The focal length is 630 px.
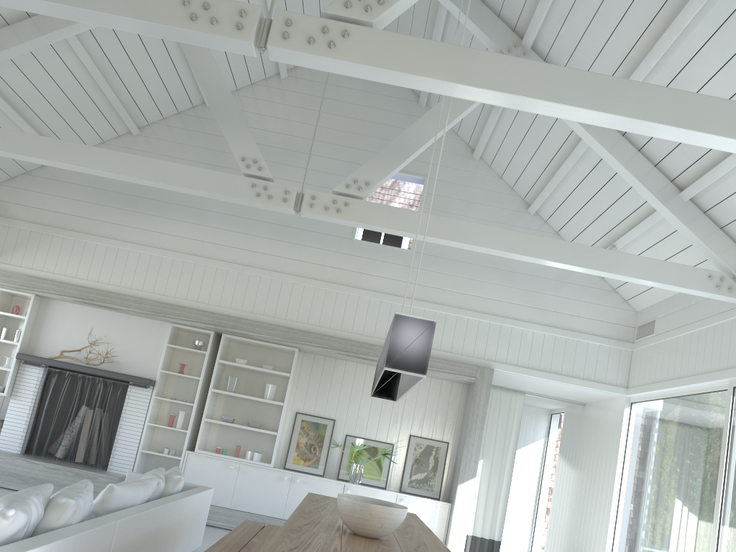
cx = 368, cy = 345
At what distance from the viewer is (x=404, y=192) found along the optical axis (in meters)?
11.6

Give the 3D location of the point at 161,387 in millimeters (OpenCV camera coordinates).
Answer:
(-2517, 514, 7717)

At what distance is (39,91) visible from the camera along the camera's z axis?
6654mm

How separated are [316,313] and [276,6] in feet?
11.3

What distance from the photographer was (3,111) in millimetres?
6573

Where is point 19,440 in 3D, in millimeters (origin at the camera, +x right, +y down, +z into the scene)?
(-4067, 1106, 7400)

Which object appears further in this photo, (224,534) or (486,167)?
(486,167)

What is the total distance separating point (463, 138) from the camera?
8050mm

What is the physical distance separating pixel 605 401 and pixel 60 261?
7.08 metres

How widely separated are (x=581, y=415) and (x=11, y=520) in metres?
7.91

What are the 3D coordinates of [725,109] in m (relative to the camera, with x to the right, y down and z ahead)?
(1.81, -1.19, 3.21)

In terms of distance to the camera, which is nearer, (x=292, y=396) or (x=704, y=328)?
(x=704, y=328)

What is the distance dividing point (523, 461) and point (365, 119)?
602 centimetres

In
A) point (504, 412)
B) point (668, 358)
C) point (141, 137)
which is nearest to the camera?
point (668, 358)

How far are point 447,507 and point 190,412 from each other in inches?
132

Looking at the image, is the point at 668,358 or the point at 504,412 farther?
the point at 504,412

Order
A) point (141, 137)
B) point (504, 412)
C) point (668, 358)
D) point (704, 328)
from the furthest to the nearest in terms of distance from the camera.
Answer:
point (504, 412) → point (141, 137) → point (668, 358) → point (704, 328)

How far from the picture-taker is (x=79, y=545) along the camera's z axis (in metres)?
2.94

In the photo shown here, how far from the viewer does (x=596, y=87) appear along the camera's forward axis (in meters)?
3.20

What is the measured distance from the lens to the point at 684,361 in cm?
642

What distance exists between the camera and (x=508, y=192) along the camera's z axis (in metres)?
7.98

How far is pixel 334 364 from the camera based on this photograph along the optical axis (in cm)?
795

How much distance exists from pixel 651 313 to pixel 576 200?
63.4 inches
